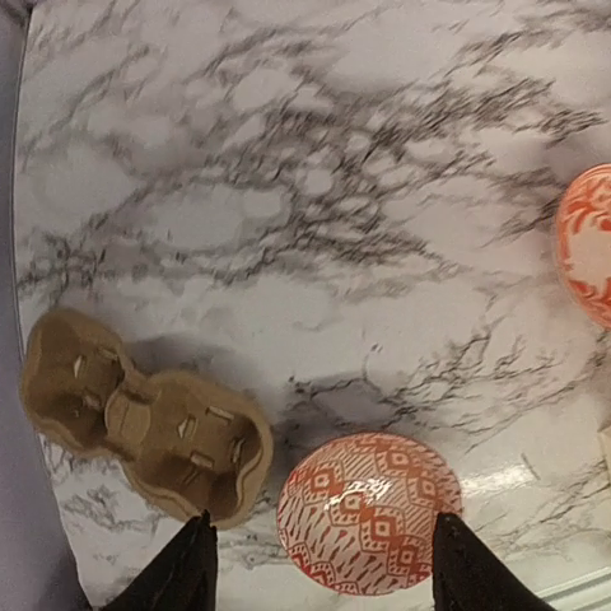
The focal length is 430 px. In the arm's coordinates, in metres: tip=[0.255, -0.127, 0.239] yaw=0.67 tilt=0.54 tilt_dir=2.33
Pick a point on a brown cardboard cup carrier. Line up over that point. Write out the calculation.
Brown cardboard cup carrier: at (191, 442)
Going straight down, the gripper lands at: (342, 421)
Gap right in the image: about -0.116 m
Gap up in the image: about -0.019 m
Image right, in the arm's axes = (cos(yaw), sin(yaw)) = (cos(0.67), sin(0.67)) = (0.784, 0.621)
Image up, in the arm's axes = (-sin(yaw), cos(yaw)) = (-0.621, 0.784)
Move = gap right * image right + gap up * image up = -0.116 * (0.784, 0.621) + (-0.019) * (-0.621, 0.784) = (-0.079, -0.087) m
Goal = tip + move = (0.255, -0.127) + (-0.079, -0.087) = (0.176, -0.214) m
Length of the move = sqrt((-0.079)^2 + (-0.087)^2) = 0.118 m
Lined up before moving (within 0.02 m)? 0.118 >= 0.02, so no
